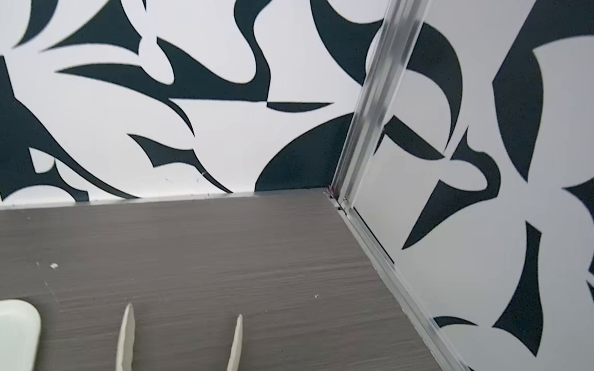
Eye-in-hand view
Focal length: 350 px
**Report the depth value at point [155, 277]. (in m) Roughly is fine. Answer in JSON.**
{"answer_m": 0.37}

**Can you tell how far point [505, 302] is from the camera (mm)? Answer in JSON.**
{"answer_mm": 396}

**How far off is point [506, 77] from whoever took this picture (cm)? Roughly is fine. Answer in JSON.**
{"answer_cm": 40}

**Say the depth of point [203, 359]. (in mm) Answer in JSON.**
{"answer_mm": 308}

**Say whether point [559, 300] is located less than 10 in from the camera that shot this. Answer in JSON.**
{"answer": false}

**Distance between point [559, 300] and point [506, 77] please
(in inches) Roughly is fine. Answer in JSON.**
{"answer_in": 8}

